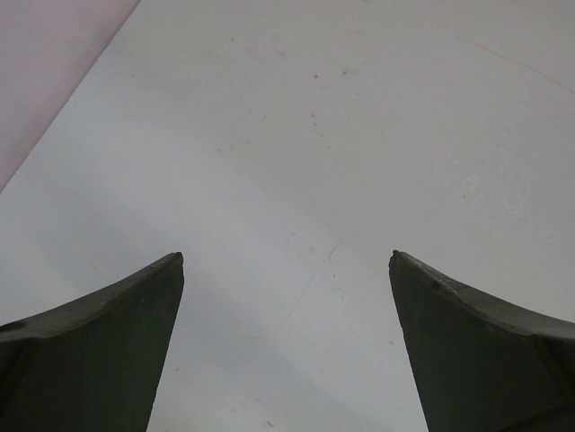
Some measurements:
What's the z-distance of the spot at pixel (298, 124) from the camera (cm)? Just the number. 41.1
What's the z-distance of the spot at pixel (199, 49) from the camera (cm)? Just the number. 43.1
What's the z-distance of the spot at pixel (107, 335) from the camera (cm)? Just the number. 8.8
What's the z-distance of the spot at pixel (231, 319) from the camera (cm)? Just the number. 41.6
What's the z-distance of the spot at pixel (233, 309) from the camera (cm)? Just the number. 41.6
What's the z-distance of the spot at pixel (122, 30) from the camera (cm)? Just the number. 44.5
Determine the distance from the spot at pixel (122, 30) to the spot at pixel (233, 309). (Unit: cm) Just the number. 37.9
Please report the distance between the lens and the spot at pixel (129, 98). (Unit: cm) Just the number. 44.2
